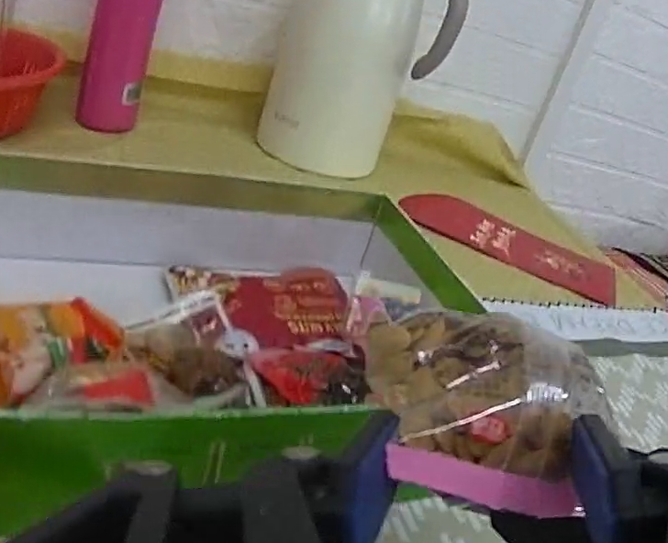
Input: Looking at this photo, what's the depth of point (x=551, y=427)?
Output: Depth: 14.6cm.
Input: Can you tell how far point (x=231, y=448) is from the camera?
Output: 25.8cm from the camera.
Input: So how far away from us is point (x=23, y=521) in this picture?
Output: 24.1cm, roughly.
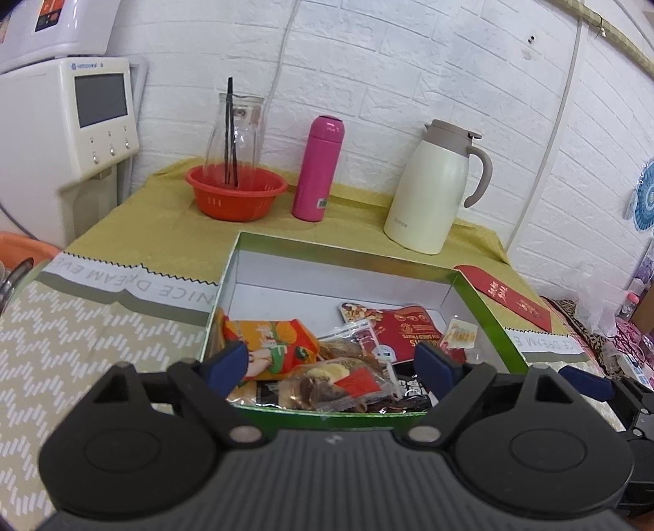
Input: Looking at this photo, what's the depth of point (x=556, y=255)?
Output: Depth: 77.7cm.
Input: Can you tell how far point (x=208, y=268) is from the camera?
Output: 36.0cm from the camera.
Input: So how far away from us is point (x=563, y=157) in this picture?
Output: 61.4cm, roughly.
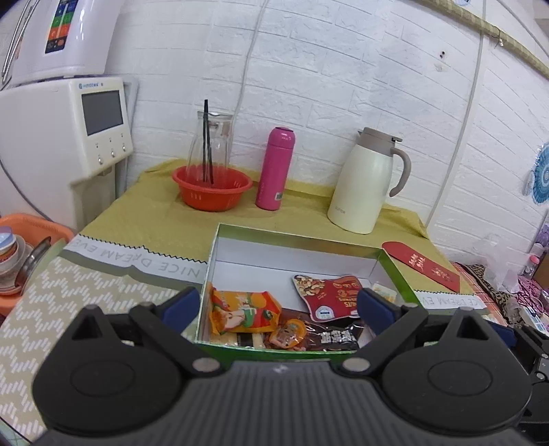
Input: Looking at this photo, what's the depth of point (x=219, y=294)?
Output: Depth: 27.8cm.
Input: Can you tell how far point (x=365, y=183) is from the camera?
Output: 58.5cm from the camera.
Input: So how far away from us is point (x=314, y=117) in this picture?
Output: 61.8cm, roughly.
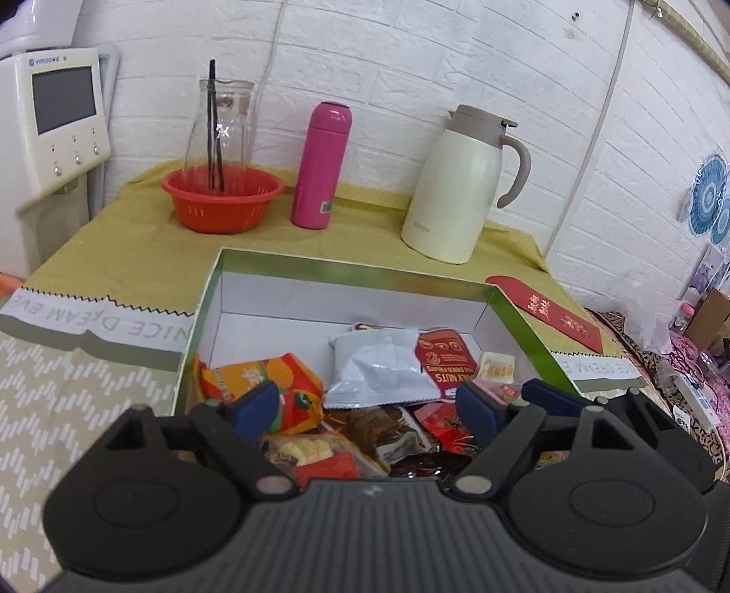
Input: Looking at this photo, what's the depth of point (x=312, y=75)?
Output: Depth: 46.1cm.
Input: Can you tell how far point (x=625, y=78) is from the camera?
Output: 48.7cm from the camera.
Input: So how far away from us is point (x=505, y=349) in this picture?
Output: 32.7cm, roughly.
